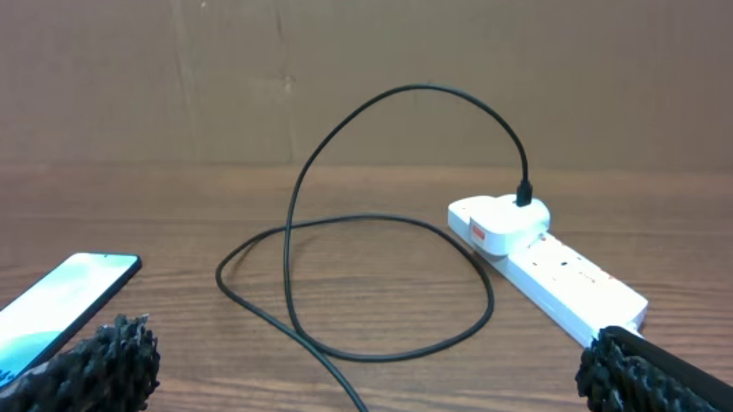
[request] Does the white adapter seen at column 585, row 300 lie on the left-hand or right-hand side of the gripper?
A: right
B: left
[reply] A
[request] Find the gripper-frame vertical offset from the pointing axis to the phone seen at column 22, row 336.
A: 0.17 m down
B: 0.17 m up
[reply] A
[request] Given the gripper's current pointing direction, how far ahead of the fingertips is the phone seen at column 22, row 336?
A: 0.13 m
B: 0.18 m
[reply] B
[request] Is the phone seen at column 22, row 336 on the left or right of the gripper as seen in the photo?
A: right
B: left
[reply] B
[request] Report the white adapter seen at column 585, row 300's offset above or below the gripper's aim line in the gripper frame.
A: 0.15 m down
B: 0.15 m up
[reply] A
